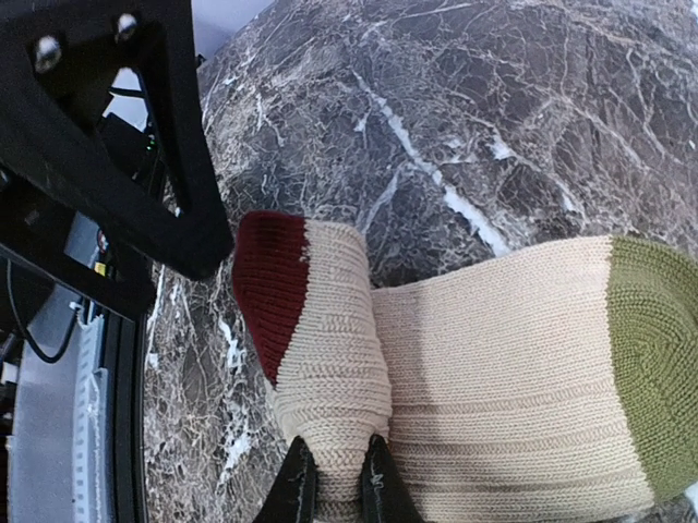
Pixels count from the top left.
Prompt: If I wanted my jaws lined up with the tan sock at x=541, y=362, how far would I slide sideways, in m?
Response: I'd say 0.051 m to the right.

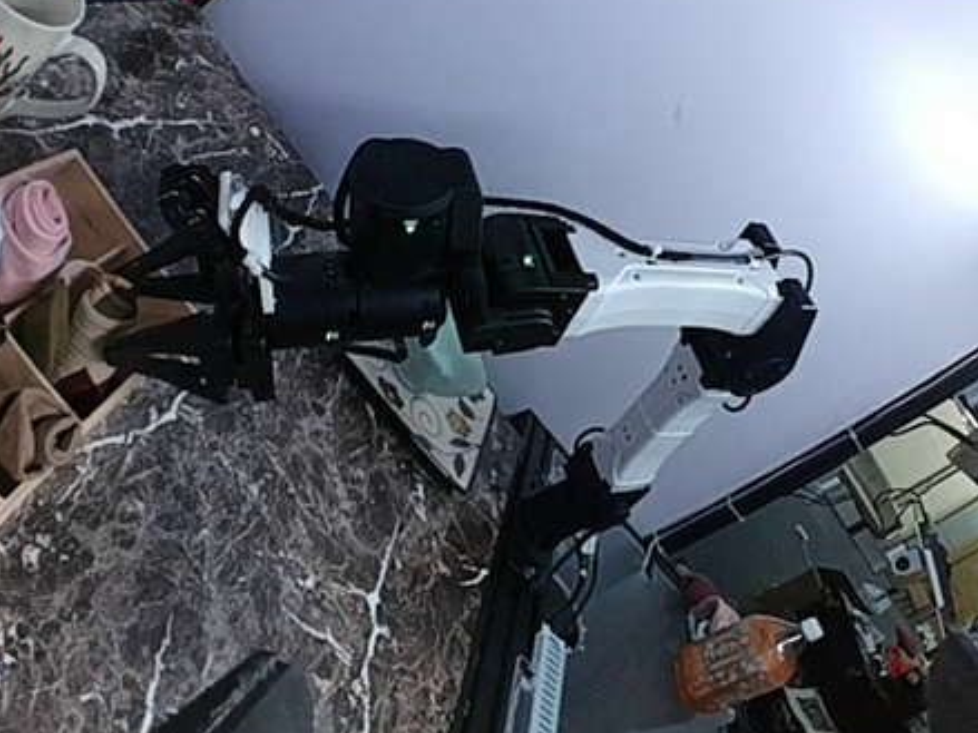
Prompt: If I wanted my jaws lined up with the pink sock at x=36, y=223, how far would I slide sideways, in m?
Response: I'd say 0.305 m to the left.

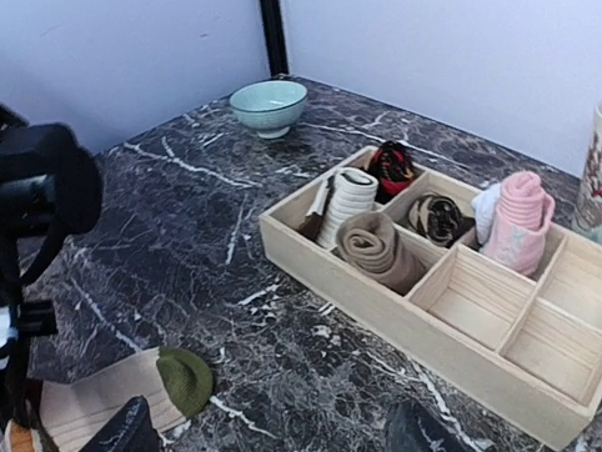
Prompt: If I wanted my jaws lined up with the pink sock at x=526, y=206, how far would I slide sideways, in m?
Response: I'd say 0.178 m to the right.

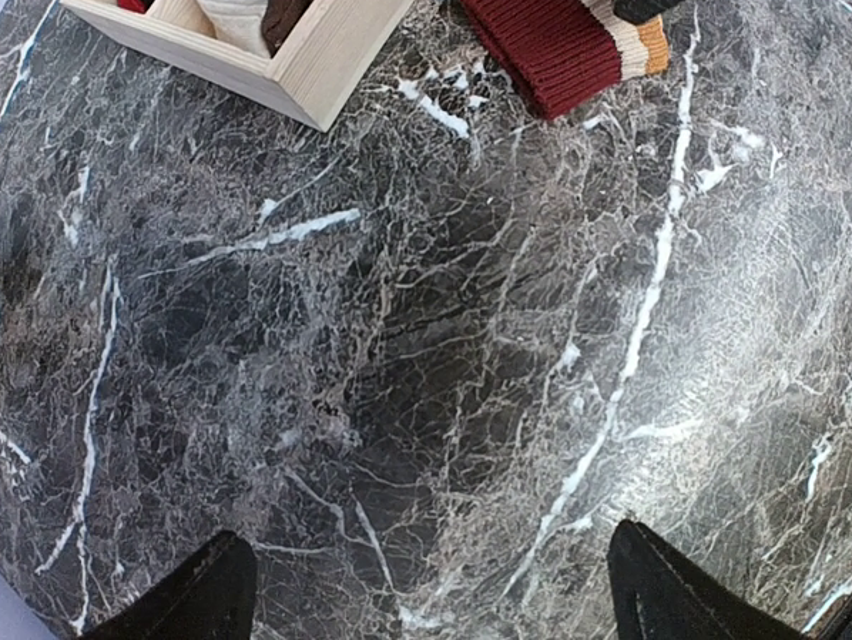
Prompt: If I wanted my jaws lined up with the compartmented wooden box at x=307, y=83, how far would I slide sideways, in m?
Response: I'd say 0.045 m to the left.

